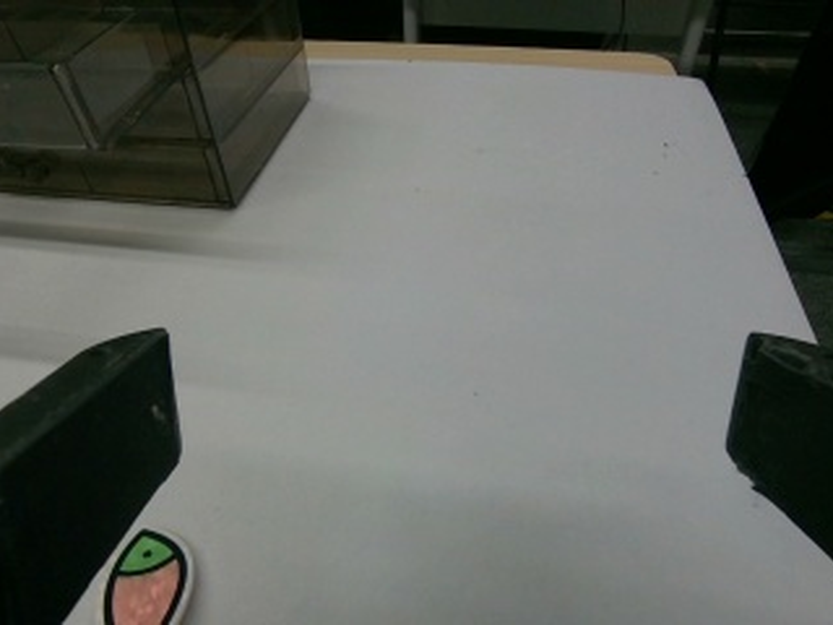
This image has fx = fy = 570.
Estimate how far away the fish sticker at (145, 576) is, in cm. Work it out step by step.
Real size ≈ 2.2 cm
Edges: (110, 576), (191, 576)
Size in pixels = 191 - 110 = 81 px
Depth = focal length × real size / size in pixels = 570 × 2.2 / 81 = 15.5 cm
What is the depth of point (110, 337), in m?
0.23
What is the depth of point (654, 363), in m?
0.21
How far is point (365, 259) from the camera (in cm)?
25.6
